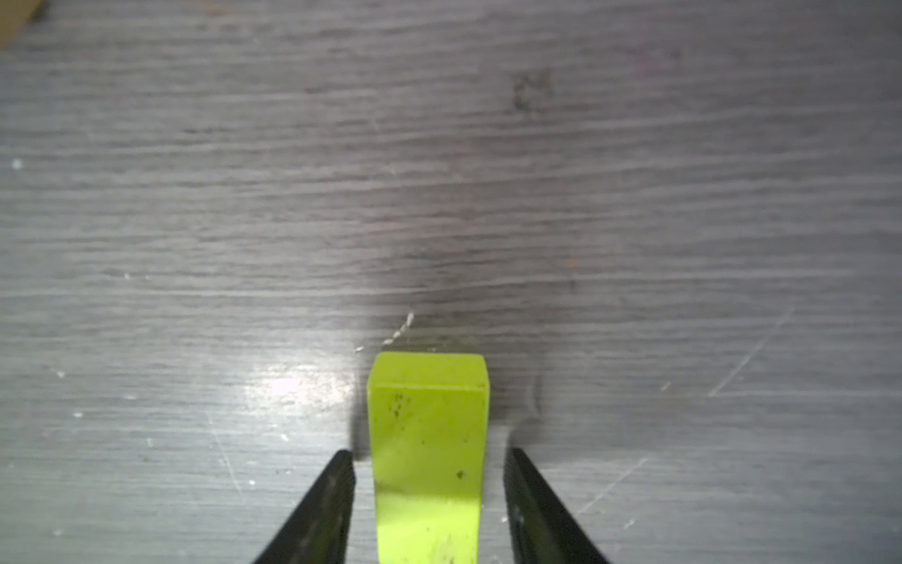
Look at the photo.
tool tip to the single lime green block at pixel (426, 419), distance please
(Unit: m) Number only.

0.031

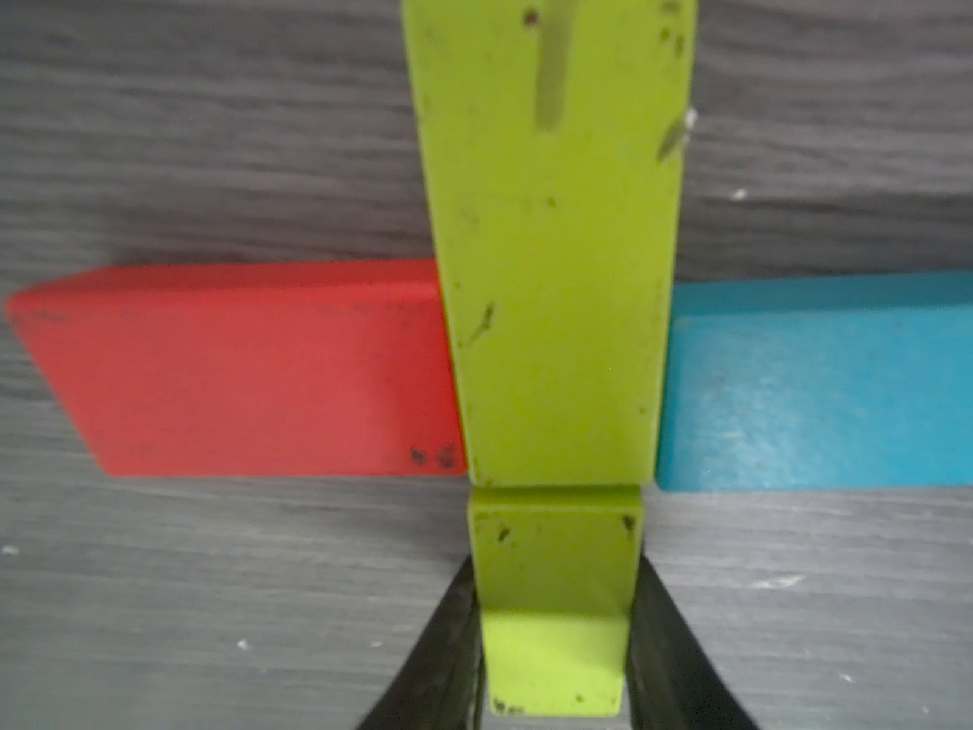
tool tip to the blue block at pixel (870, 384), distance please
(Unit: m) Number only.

0.075

